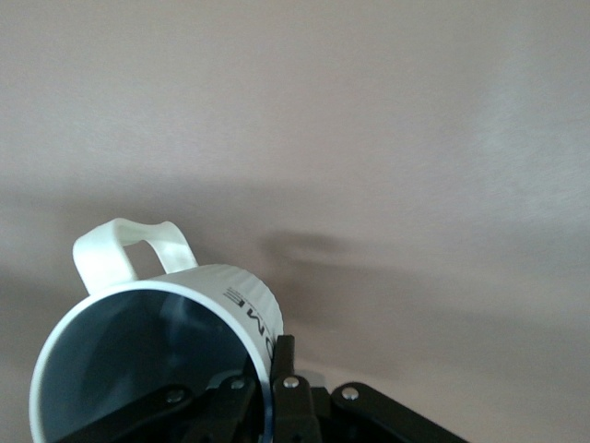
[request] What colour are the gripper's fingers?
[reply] The gripper's fingers are black.
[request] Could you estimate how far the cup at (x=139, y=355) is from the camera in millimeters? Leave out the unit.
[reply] 183
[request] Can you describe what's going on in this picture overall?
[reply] A black gripper is pinching the rim of a white mug that is tipped so its open end faces the camera. The mug has dark lettering on its side, and its handle points upward. Behind it is a plain, pale greyish-beige surface with soft shadows.
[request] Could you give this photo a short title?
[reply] Gripper Holding a Mug
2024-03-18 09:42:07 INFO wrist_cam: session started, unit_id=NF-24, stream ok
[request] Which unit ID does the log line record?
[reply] The log line records the unit ID NF-24.
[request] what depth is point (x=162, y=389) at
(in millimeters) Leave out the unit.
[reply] 110
